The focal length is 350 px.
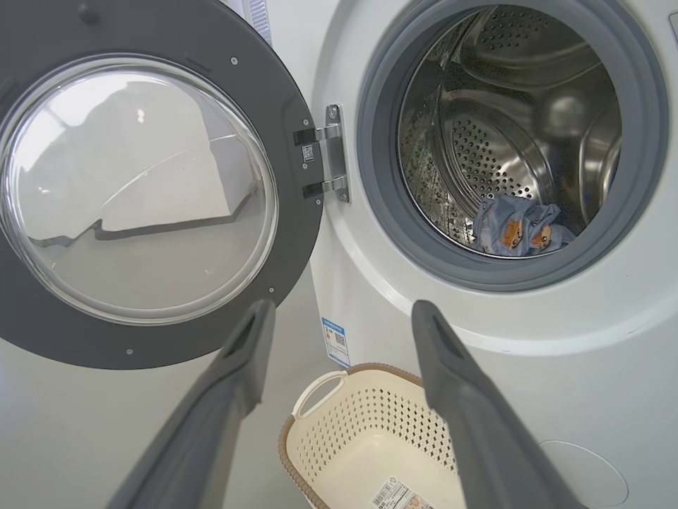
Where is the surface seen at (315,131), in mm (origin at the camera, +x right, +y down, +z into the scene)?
(-31, -161, 452)

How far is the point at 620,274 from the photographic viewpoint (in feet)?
1.02

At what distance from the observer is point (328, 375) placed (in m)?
0.50

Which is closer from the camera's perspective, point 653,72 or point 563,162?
point 653,72

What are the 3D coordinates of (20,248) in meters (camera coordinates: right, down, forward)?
(-0.317, -0.006, 0.326)

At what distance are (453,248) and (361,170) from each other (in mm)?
165

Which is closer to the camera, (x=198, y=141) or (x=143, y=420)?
(x=198, y=141)

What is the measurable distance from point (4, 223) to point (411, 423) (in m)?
0.56

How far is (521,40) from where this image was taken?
0.52 m

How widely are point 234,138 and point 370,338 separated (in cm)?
38.3

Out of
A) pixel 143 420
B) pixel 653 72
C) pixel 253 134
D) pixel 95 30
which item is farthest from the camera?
pixel 143 420

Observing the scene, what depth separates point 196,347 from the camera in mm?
459

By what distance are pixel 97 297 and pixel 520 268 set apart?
1.539 ft

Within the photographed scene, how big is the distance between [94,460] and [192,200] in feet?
1.82

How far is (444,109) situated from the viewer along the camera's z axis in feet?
2.14

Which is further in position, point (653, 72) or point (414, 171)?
point (414, 171)

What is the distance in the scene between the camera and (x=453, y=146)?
2.276 feet

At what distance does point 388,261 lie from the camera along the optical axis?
51.0 cm

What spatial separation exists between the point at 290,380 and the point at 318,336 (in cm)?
14.1

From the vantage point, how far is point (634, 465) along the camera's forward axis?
350 mm

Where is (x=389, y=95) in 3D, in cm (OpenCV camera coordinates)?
(6.3, -19.7, 42.7)

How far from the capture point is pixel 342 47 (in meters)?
0.41

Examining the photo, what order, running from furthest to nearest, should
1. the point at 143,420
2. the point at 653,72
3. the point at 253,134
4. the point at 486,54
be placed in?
the point at 143,420, the point at 486,54, the point at 253,134, the point at 653,72
